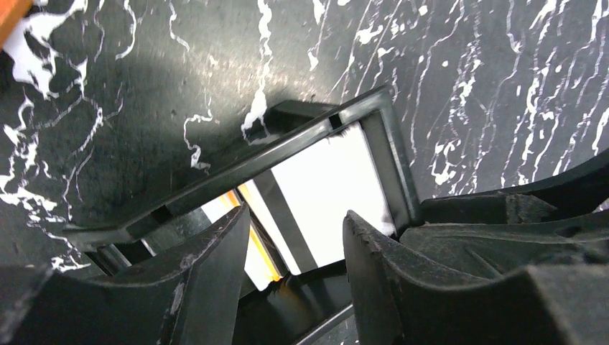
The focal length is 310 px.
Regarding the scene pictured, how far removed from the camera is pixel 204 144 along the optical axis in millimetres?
206

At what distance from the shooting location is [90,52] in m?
0.170

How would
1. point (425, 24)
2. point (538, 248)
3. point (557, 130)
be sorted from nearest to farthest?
point (538, 248) < point (425, 24) < point (557, 130)

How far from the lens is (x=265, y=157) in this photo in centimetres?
14.6

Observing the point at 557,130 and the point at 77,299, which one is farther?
the point at 557,130

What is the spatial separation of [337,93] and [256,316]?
0.543ft

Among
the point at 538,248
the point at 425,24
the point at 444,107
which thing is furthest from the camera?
the point at 444,107

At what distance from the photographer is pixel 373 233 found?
0.348 ft

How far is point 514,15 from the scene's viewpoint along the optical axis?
0.278 m

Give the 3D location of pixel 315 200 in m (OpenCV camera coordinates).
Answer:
(0.010, 0.015, 0.187)

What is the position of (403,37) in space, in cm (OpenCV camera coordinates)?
(8.2, -10.8, 24.1)

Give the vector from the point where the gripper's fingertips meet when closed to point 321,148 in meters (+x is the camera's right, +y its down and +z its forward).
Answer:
(0.015, -0.033, 0.024)

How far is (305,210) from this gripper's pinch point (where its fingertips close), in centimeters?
4.1

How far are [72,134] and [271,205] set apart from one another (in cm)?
12.2

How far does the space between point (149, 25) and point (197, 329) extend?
0.565 feet

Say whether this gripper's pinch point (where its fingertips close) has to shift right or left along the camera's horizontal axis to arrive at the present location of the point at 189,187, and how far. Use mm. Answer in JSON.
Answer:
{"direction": "left", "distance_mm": 47}

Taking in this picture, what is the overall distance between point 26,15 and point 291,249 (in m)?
0.193

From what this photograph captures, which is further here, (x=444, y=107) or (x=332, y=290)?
(x=444, y=107)

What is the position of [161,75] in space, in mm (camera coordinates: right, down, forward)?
(-83, -60, 186)

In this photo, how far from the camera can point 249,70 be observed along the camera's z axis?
0.204m

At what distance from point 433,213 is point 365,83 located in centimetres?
10.9

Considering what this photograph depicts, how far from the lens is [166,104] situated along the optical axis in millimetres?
191

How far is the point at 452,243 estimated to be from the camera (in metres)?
0.170

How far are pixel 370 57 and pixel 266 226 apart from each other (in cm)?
14.8

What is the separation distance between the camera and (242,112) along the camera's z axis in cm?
21.0

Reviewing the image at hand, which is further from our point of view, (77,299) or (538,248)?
(538,248)

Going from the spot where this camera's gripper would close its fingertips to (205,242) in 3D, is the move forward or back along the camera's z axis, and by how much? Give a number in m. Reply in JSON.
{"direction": "back", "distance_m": 0.053}
